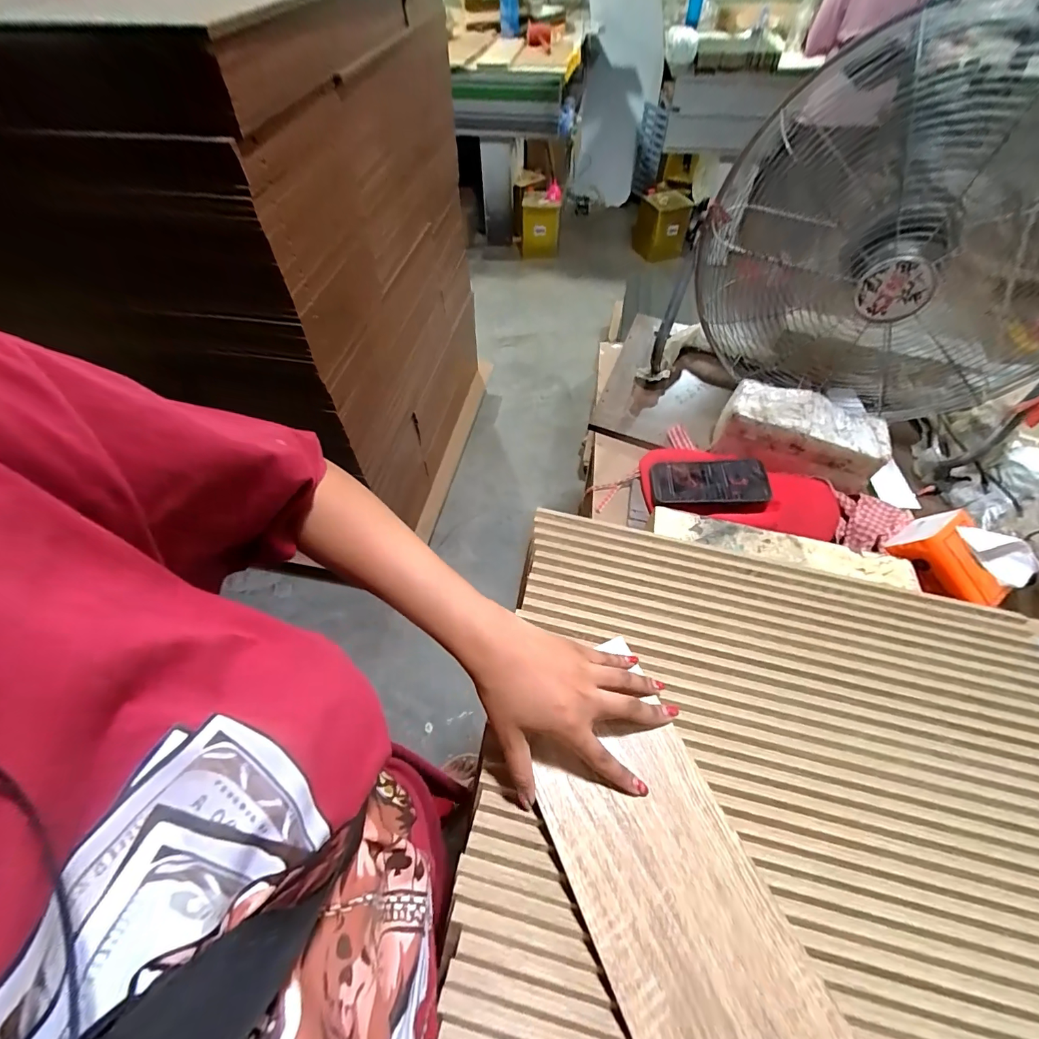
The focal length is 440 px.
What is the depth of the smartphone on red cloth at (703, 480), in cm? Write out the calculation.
Edge pixels: (650, 483), (769, 483)
Physical span ~ 18.0 cm
Span in pixels = 769 - 650 = 119 px
Depth = focal length * physical span / span in pixels = 440 * 18.0 / 119 = 66.6 cm
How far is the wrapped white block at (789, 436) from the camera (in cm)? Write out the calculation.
Edge pixels: (722, 409), (890, 458)
Physical span ~ 27.6 cm
Span in pixels = sqrt((890 - 722)**2 + (458 - 409)**2) = 175 px
Depth = focal length * physical span / span in pixels = 440 * 27.6 / 175 = 69.4 cm
